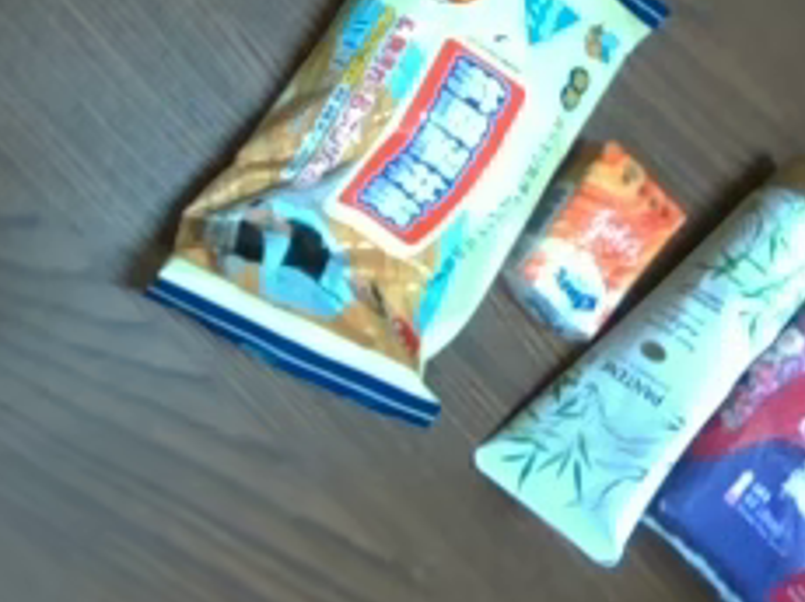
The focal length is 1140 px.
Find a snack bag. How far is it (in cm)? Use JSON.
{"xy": [404, 113], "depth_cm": 44.5}
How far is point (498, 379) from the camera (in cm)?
51.1
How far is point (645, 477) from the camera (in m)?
0.471
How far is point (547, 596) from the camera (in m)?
0.524
